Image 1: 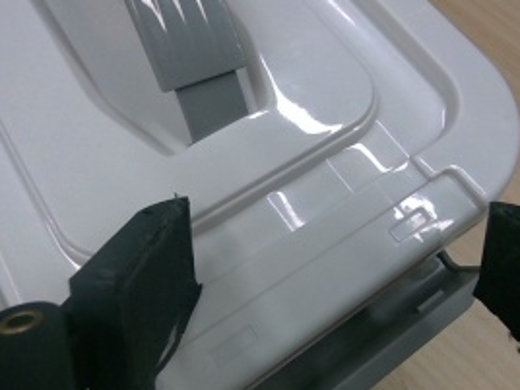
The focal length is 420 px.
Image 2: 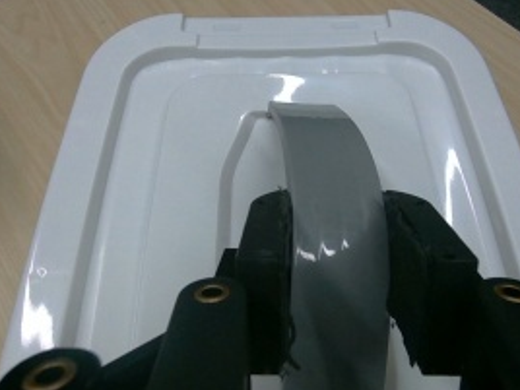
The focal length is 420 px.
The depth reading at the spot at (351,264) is 91 mm.
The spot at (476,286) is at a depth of 70 mm.
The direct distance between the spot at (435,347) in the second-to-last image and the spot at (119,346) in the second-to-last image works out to 195 mm.
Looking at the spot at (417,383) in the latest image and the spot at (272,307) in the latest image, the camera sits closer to the spot at (272,307) in the latest image.
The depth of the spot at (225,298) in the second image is 70 mm.
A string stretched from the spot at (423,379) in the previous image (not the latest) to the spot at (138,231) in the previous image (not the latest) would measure 189 mm.
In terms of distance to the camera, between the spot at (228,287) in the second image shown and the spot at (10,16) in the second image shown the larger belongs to the spot at (10,16) in the second image shown.
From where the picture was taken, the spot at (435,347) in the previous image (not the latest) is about 214 mm away.
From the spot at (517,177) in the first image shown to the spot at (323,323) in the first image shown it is 227 mm.
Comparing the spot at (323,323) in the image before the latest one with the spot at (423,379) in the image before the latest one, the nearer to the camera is the spot at (323,323) in the image before the latest one.
